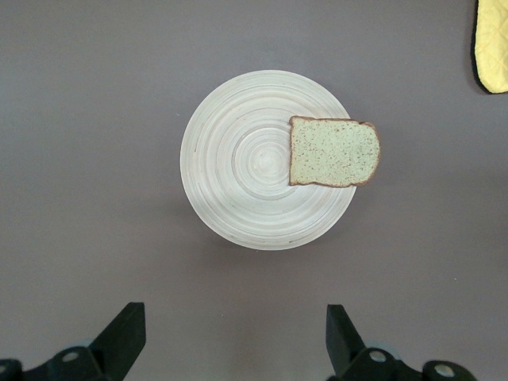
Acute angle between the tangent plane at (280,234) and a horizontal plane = 22°
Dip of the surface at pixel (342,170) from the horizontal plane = 19°
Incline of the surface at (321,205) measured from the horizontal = 20°
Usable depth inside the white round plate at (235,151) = 29 mm
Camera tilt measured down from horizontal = 79°
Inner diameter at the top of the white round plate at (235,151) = 278 mm
